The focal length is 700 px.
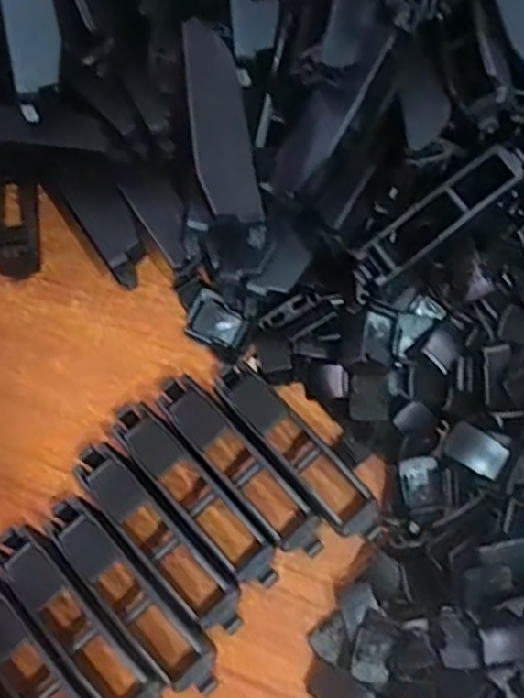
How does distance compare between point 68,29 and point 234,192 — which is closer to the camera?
point 234,192

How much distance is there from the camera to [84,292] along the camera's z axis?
10.87 inches

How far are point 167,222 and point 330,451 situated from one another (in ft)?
0.341

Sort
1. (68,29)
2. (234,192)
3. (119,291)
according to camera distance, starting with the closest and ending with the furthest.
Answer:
(234,192) < (68,29) < (119,291)

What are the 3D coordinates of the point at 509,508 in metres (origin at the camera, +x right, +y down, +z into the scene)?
(0.081, 0.052, 0.228)

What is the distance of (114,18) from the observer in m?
0.244

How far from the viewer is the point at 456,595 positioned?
224 millimetres

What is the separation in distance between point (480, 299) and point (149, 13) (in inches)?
5.96

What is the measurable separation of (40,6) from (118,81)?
3.7cm

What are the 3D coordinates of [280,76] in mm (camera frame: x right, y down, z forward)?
(7, -94, 241)

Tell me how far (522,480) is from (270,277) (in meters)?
0.110

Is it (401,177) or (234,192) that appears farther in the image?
(401,177)

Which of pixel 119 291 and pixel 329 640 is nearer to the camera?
pixel 329 640

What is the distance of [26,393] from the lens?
0.263 metres

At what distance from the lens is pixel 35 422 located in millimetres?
260

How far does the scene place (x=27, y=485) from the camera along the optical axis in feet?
0.833

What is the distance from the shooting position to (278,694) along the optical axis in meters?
0.233

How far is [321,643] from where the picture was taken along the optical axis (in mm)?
235

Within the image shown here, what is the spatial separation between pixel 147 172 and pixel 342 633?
17.7cm

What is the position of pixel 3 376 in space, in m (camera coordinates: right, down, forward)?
(-0.096, 0.010, 0.264)

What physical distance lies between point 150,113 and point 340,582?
0.575 feet

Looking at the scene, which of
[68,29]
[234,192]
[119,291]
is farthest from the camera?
[119,291]

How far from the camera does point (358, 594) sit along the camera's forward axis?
0.234m
